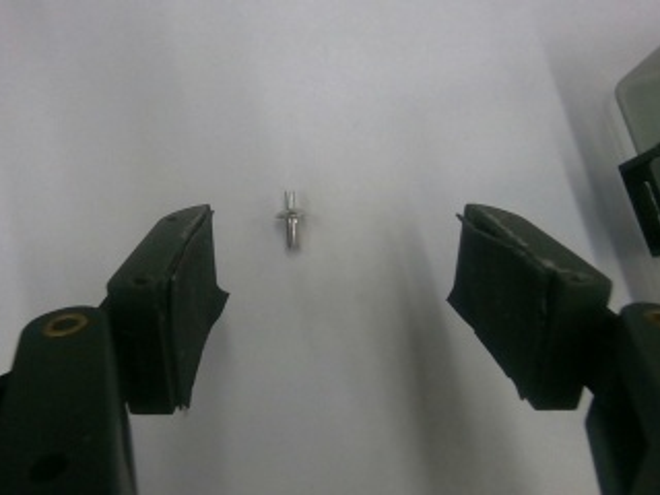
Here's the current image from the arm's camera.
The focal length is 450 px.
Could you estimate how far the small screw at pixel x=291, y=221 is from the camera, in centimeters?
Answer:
13.0 centimeters
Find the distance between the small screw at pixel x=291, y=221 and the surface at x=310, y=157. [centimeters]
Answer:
2.2 centimeters
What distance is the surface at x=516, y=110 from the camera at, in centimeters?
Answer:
13.6 centimeters
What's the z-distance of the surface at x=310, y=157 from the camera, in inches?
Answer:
5.4 inches
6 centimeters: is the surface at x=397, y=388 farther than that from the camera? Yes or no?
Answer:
yes
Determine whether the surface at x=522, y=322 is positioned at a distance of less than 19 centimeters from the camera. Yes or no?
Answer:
yes
